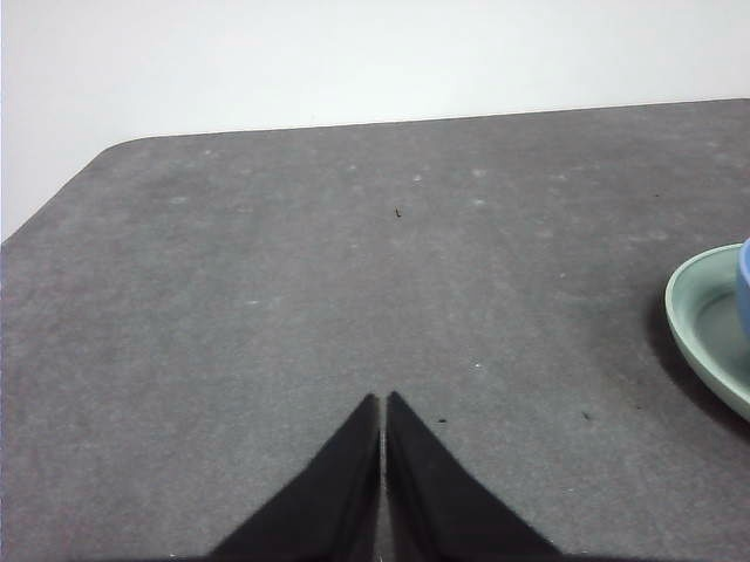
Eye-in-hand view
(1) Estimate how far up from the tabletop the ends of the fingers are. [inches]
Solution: 5
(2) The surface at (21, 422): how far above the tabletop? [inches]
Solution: 0
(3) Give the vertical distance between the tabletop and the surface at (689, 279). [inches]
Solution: 1
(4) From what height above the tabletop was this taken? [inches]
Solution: 8
